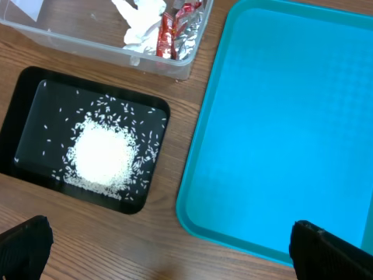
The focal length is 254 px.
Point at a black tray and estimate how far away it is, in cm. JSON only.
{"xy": [16, 132], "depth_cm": 44.3}
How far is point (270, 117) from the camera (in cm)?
41.4
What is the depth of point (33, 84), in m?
0.449
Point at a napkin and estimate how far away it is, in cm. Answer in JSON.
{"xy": [141, 19], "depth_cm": 41.0}
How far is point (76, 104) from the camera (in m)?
0.448
